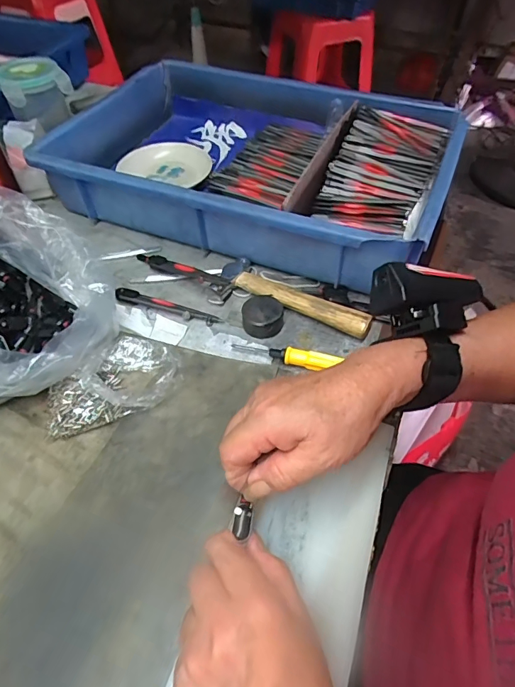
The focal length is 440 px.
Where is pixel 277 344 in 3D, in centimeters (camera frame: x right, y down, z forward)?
(1.8, 0.1, 40.7)

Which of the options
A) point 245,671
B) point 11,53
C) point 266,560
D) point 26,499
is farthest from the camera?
point 11,53

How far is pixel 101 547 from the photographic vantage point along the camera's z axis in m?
0.300

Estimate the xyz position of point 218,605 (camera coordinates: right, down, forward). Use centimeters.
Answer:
(-1.9, 13.2, 22.3)

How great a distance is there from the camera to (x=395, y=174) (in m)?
0.513

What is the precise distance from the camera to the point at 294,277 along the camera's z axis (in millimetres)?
465

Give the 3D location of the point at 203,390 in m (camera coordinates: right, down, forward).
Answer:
(-0.046, 0.040, 0.378)

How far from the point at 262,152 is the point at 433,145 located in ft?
0.687

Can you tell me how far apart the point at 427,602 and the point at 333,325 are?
0.739 feet

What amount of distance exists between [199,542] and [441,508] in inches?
7.89

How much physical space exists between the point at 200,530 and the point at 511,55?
2593mm

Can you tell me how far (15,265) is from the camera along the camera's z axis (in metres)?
0.397

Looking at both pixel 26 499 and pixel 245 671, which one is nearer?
pixel 245 671

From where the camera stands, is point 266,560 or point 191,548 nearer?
point 266,560

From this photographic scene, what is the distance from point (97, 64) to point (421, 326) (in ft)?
7.551

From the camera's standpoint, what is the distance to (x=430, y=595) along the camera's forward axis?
0.980ft

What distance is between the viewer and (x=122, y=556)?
0.974 feet

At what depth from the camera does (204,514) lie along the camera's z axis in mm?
312

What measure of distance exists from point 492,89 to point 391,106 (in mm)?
1961

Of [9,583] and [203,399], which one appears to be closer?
[9,583]

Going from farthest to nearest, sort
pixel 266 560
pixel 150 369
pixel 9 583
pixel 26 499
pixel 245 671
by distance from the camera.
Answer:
pixel 150 369 > pixel 26 499 > pixel 9 583 > pixel 266 560 > pixel 245 671

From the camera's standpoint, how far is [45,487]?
0.328 metres

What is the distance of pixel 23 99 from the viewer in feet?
1.800
